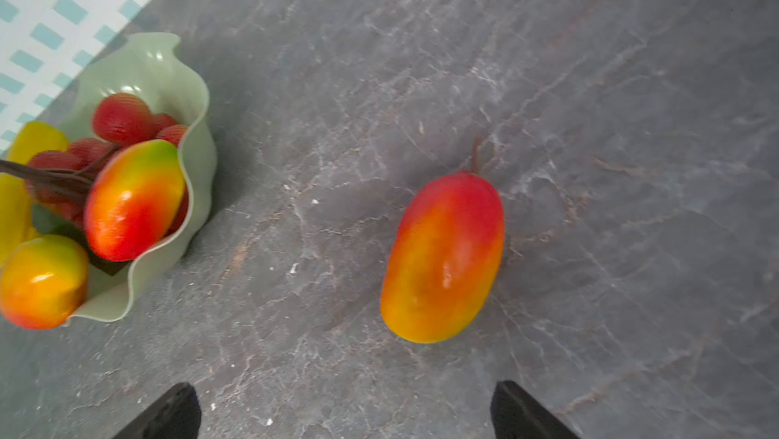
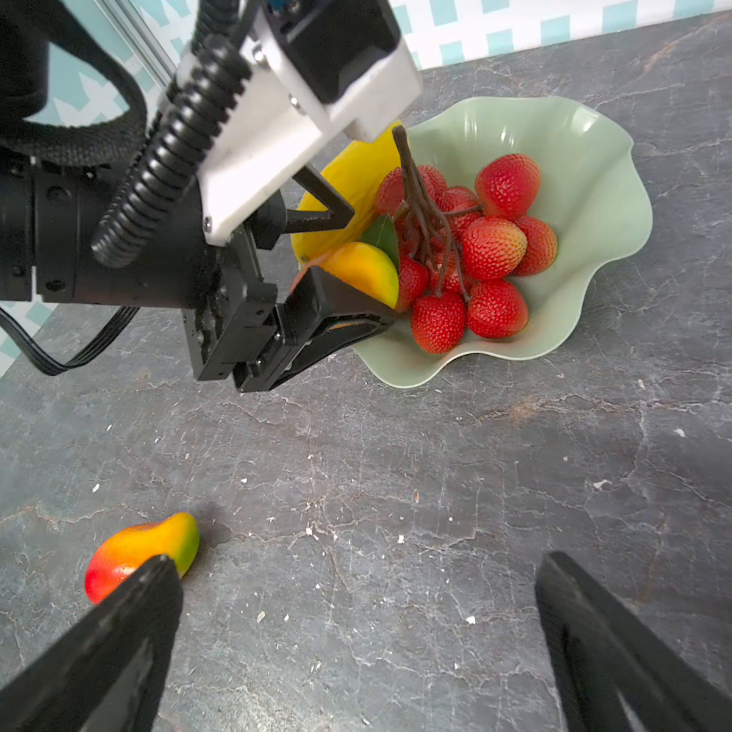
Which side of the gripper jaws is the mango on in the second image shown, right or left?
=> left
